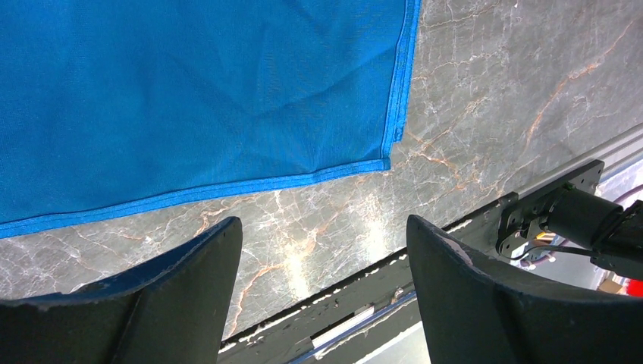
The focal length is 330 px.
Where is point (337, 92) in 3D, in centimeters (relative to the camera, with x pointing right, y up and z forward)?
(0.7, 5.8, 21.0)

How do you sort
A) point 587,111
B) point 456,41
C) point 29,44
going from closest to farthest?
point 29,44 < point 456,41 < point 587,111

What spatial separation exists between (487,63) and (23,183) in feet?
1.03

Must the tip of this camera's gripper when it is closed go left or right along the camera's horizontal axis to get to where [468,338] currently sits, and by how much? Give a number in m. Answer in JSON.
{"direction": "right", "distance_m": 0.039}

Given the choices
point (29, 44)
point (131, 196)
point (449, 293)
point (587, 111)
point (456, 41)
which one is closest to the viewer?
point (449, 293)

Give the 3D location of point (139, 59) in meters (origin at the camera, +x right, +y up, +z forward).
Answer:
(-0.087, 0.058, 0.152)

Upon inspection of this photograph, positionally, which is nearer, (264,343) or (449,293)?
(449,293)

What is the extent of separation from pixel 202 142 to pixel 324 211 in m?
0.10

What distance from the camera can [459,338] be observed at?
0.296 feet

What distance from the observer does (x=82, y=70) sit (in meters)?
0.14

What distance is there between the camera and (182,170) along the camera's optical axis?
18.1 cm

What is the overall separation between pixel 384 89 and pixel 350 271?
6.22 inches

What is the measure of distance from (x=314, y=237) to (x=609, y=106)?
0.42 metres

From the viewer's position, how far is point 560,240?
1.501 feet

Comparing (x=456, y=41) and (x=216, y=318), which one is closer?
(x=216, y=318)

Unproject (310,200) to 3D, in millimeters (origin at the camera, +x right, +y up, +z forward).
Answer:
(-12, -13, 237)

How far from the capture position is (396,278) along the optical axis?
328 millimetres

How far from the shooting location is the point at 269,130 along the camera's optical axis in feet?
0.65

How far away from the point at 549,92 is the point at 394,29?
0.22 meters

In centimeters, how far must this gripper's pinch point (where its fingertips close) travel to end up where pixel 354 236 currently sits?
13.0

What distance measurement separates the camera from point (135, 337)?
6.6 cm

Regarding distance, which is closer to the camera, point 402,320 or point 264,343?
point 264,343

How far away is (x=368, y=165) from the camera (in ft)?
0.81

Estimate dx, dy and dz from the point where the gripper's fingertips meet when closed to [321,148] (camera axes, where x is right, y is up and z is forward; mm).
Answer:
(-1, 42, 73)

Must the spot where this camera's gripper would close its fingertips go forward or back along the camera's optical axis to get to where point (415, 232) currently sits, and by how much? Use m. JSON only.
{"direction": "back", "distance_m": 0.018}

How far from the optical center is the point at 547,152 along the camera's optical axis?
375 millimetres

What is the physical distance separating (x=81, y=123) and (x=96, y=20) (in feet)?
0.15
